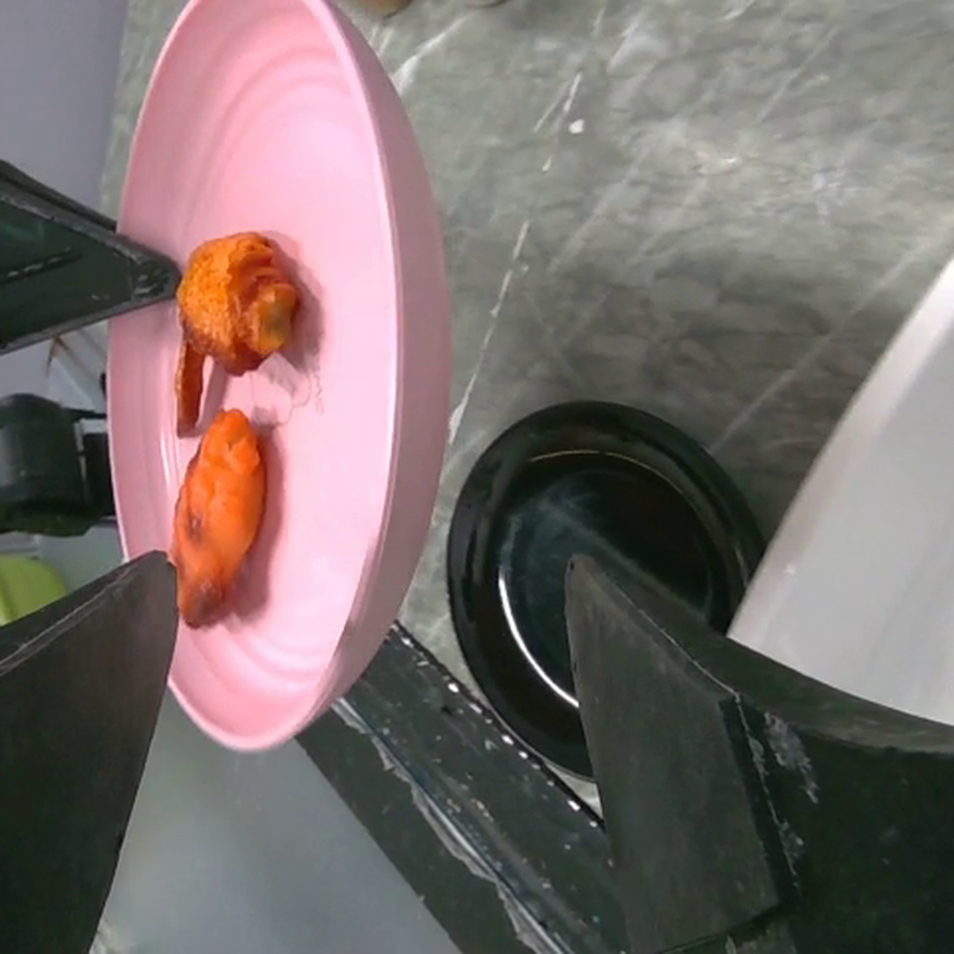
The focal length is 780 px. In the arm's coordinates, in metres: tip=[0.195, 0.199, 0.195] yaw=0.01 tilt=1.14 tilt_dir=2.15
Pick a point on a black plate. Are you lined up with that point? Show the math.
Black plate: at (575, 472)
Where the gripper would land if lowered vertically: (381, 569)
Offset right in the picture ≈ -0.081 m (measured parallel to the ground, though from here the point appears right of the landing spot)
Offset up in the picture ≈ 0.019 m
Picture right, in the arm's axes = (cos(yaw), sin(yaw)) = (cos(0.01), sin(0.01)) = (1.000, 0.010)
Picture up, in the arm's axes = (-sin(yaw), cos(yaw)) = (-0.010, 1.000)
Move = offset right × picture right + offset up × picture up = -0.081 × (1.000, 0.010) + 0.019 × (-0.010, 1.000) = (-0.081, 0.018) m
Goal = tip + move = (0.195, 0.199) + (-0.081, 0.018) = (0.114, 0.217) m
Distance to move = √((-0.081)² + 0.018²) = 0.083 m
Lined up (within 0.02 m)? 0.083 ≥ 0.02, so no
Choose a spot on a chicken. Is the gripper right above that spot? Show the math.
Chicken: at (221, 491)
Where the gripper would land if lowered vertically: (381, 569)
Offset right in the picture ≈ -0.083 m
Offset up in the picture ≈ 0.013 m
Picture right, in the arm's axes = (cos(yaw), sin(yaw)) = (cos(0.01), sin(0.01)) = (1.000, 0.010)
Picture up, in the arm's axes = (-sin(yaw), cos(yaw)) = (-0.010, 1.000)
Move = offset right × picture right + offset up × picture up = -0.083 × (1.000, 0.010) + 0.013 × (-0.010, 1.000) = (-0.083, 0.012) m
Goal = tip + move = (0.195, 0.199) + (-0.083, 0.012) = (0.112, 0.211) m
Distance to move = √((-0.083)² + 0.012²) = 0.084 m
Lined up (within 0.02 m)? 0.084 ≥ 0.02, so no
